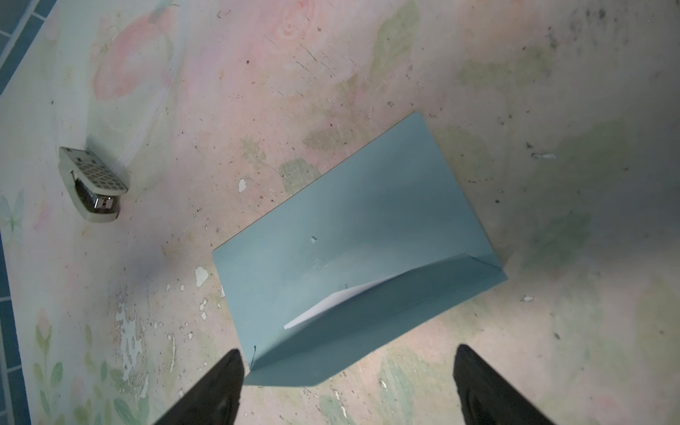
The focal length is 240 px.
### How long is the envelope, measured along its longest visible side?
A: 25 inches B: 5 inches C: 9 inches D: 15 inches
C

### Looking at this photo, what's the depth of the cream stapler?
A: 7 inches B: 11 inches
B

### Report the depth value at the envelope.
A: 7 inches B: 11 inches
A

